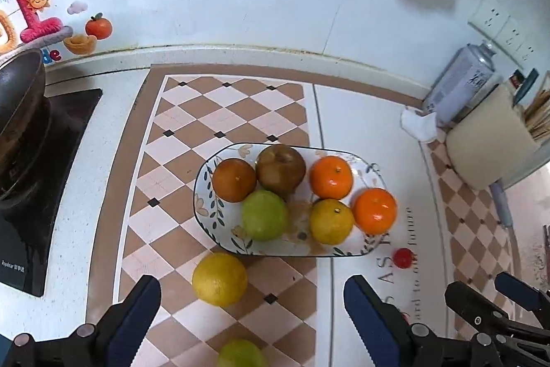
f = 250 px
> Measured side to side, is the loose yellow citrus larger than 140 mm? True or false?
false
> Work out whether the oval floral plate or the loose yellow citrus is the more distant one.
the oval floral plate
